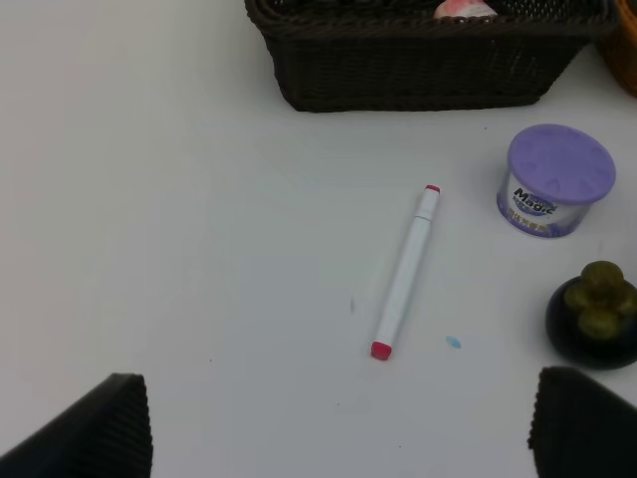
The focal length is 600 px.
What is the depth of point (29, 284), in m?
0.54
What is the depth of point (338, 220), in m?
0.60
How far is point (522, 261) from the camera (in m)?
0.58
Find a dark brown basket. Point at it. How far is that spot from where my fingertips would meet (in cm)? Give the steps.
Where the fingertips would meet: at (340, 390), depth ≈ 12.4 cm
Dark brown basket: at (345, 55), depth ≈ 58.8 cm
Forward = object depth - fingertip depth = 58.8 - 12.4 = 46.4 cm
Right of the fingertips ≈ 1.8 cm
Down from the fingertips ≈ -21.2 cm
Straight-line distance = √(forward² + right² + down²) = √(46.4² + 1.8² + (-21.2)²) = 51.0 cm
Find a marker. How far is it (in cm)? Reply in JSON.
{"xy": [396, 303], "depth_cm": 52.7}
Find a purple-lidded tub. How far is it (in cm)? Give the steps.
Pixel: (560, 173)
Edges: (538, 235), (574, 129)
Size in pixels = √((574 - 538)² + (235 - 129)²) = 112 px
Real size ≈ 10.3 cm
Distance = focal length × real size / size in pixels = 600 × 10.3 / 112 = 55.2 cm
